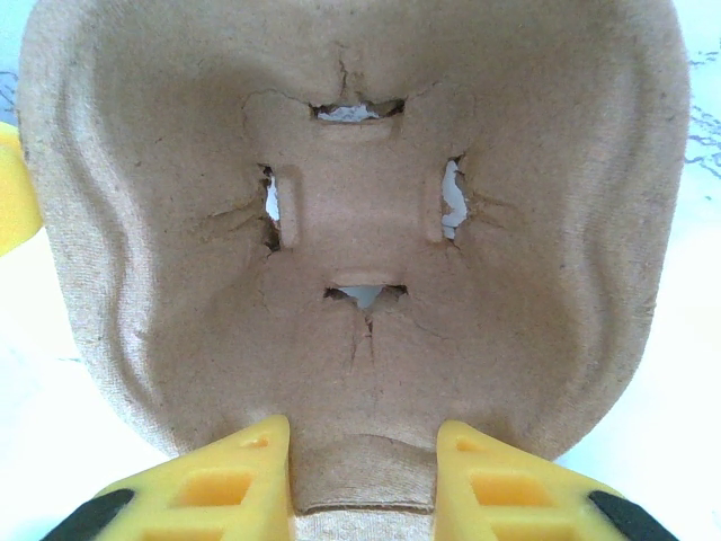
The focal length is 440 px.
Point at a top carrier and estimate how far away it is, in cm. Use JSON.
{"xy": [361, 225], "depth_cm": 11.2}
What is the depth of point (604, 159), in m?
0.07
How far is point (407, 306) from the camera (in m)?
0.11
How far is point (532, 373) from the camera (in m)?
0.09
